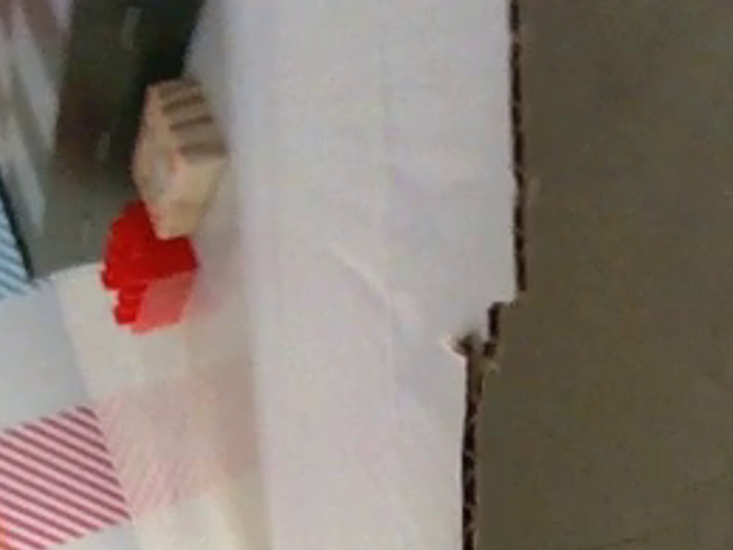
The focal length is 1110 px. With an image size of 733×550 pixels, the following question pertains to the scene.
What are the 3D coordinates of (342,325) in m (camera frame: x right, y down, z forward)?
(-0.006, 0.014, 0.299)

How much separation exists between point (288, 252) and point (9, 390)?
0.516m

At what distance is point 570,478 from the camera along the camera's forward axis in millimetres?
218

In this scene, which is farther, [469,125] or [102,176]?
[102,176]

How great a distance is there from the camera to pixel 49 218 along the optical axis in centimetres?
44.4

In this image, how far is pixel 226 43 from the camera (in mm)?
324

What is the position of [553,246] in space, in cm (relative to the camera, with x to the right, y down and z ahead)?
(3.4, -0.5, 20.2)

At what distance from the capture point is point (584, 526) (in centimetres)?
21.7

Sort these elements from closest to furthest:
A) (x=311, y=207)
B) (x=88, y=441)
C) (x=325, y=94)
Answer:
(x=325, y=94) < (x=311, y=207) < (x=88, y=441)

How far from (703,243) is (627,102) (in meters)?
0.025

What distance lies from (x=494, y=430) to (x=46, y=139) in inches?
8.54

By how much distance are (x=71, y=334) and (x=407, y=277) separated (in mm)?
515

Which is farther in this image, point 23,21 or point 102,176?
point 102,176

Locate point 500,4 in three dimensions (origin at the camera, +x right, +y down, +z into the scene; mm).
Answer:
(23, -46, 190)

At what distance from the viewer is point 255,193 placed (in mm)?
335

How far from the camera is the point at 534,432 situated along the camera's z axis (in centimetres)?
22.6

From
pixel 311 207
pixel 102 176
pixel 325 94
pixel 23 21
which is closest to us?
pixel 325 94

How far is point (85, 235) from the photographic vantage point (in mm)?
474

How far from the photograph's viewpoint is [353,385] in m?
0.301

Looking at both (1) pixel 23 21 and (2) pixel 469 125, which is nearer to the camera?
(2) pixel 469 125

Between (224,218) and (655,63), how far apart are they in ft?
0.747

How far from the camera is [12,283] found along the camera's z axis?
79.1 centimetres

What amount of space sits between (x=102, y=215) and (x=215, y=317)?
7.8 cm
